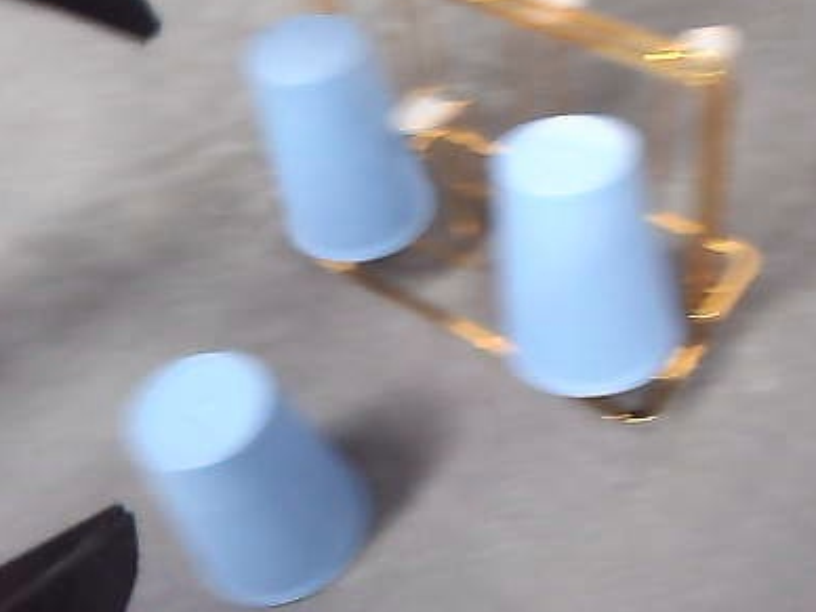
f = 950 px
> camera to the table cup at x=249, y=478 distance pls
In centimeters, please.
37.9 cm
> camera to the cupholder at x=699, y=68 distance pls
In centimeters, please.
37.5 cm
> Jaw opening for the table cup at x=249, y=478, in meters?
0.076 m
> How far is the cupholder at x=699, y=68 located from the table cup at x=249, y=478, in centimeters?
24.2 cm
